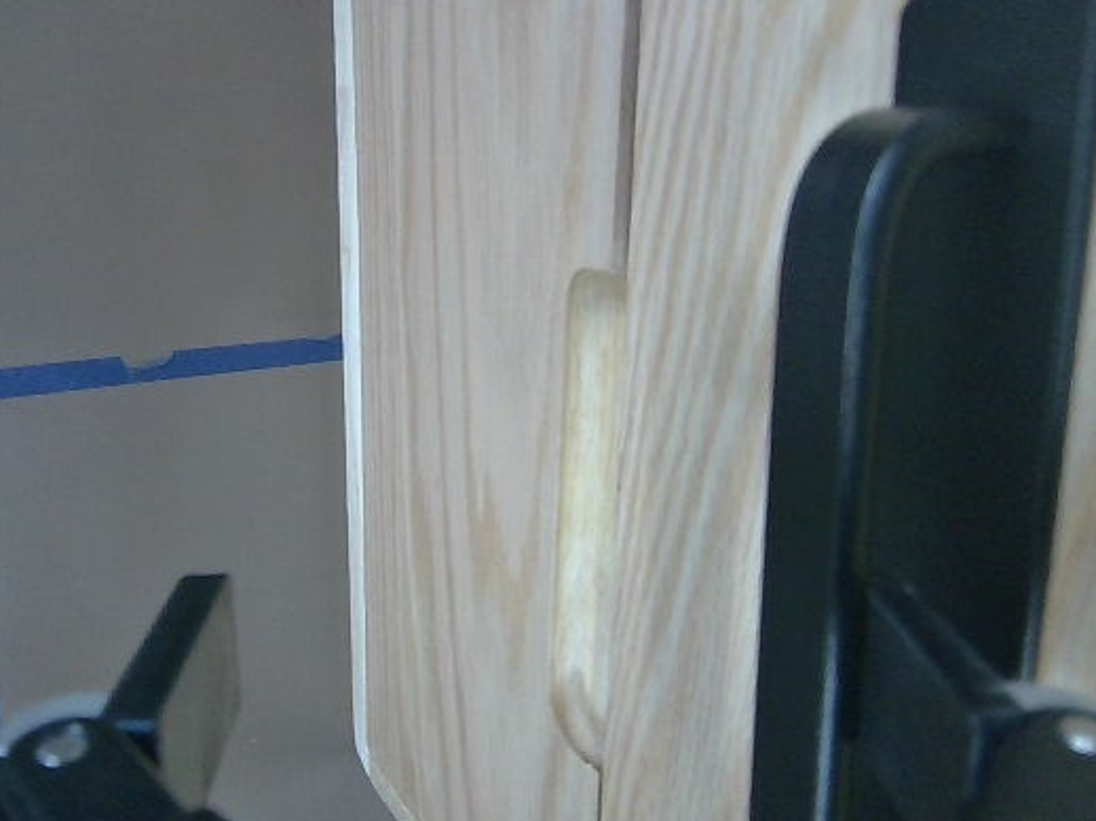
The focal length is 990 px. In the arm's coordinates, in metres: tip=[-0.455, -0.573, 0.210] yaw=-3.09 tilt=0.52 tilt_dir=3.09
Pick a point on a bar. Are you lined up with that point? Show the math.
Bar: at (917, 450)
Where the gripper would land: (202, 341)
Gap right in the picture: about 0.045 m
Gap up in the picture: about 0.027 m (measured in the arm's xy plane; from this camera angle, the point appears below the landing spot)
Picture right, in the arm's axes = (cos(yaw), sin(yaw)) = (cos(-3.09), sin(-3.09)) = (-0.999, -0.052)
Picture up, in the arm's axes = (-sin(yaw), cos(yaw)) = (0.052, -0.999)
Move = gap right * picture right + gap up * picture up = 0.045 * (-0.999, -0.052) + 0.027 * (0.052, -0.999) = (-0.044, -0.029) m
Goal = tip + move = (-0.455, -0.573) + (-0.044, -0.029) = (-0.499, -0.602) m
Distance to move = sqrt((-0.044)^2 + (-0.029)^2) = 0.053 m
Lined up (within 0.02 m)? 0.053 >= 0.02, so no
